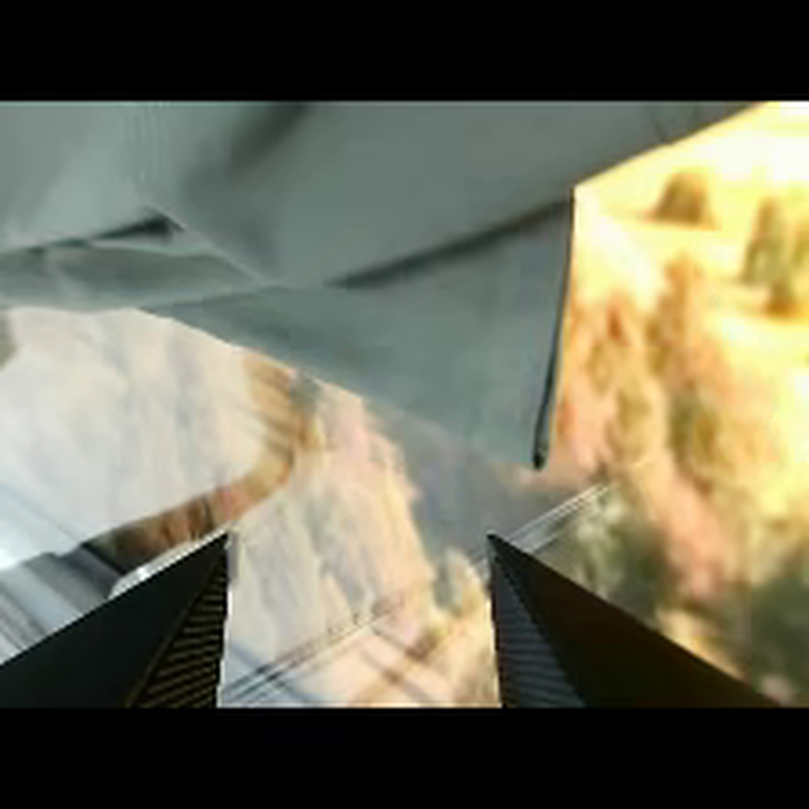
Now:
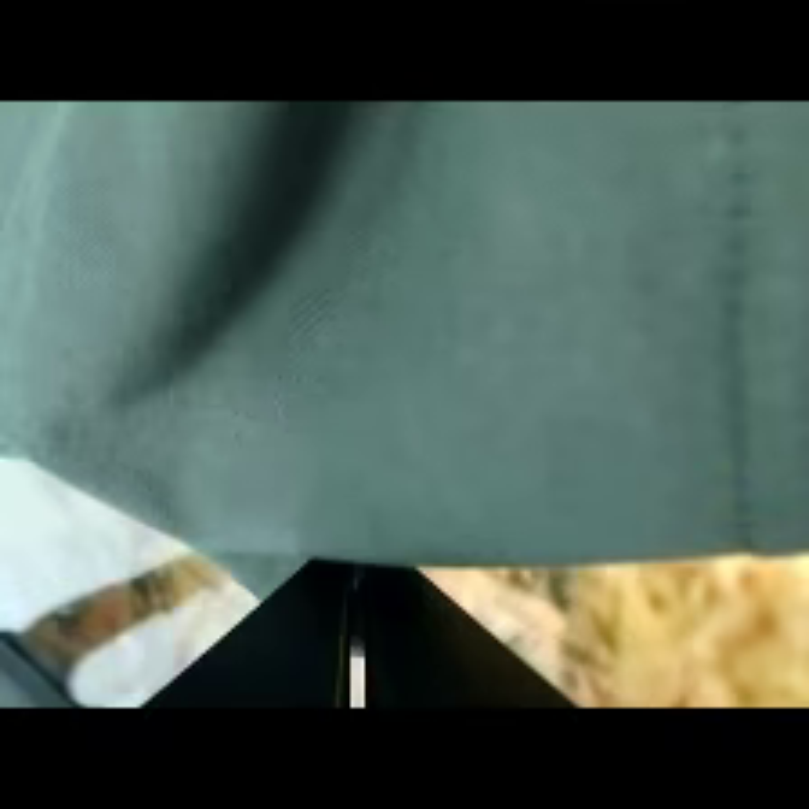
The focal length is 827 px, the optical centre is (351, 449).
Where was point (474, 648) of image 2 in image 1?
on the gripper
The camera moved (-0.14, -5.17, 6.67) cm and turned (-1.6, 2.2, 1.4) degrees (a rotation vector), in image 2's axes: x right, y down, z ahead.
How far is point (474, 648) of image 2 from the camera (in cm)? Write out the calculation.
In image 1: it moves with the camera, so can't triangulate
Estimated depth: about 14.3 cm
